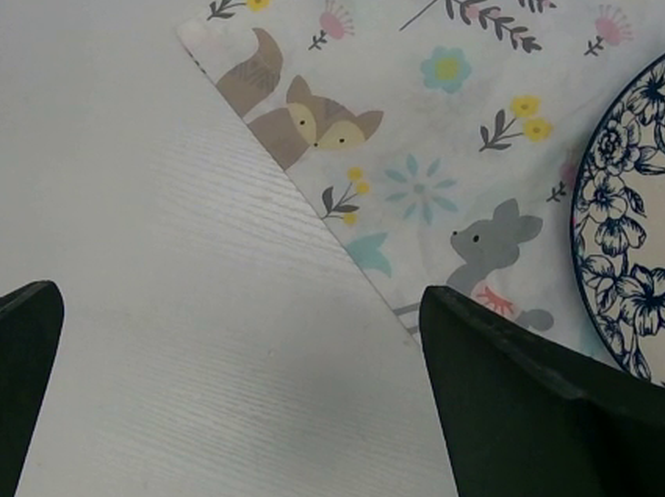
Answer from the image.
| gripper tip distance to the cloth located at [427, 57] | 237 millimeters |
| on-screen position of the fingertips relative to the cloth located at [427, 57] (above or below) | below |
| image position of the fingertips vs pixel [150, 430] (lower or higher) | higher |
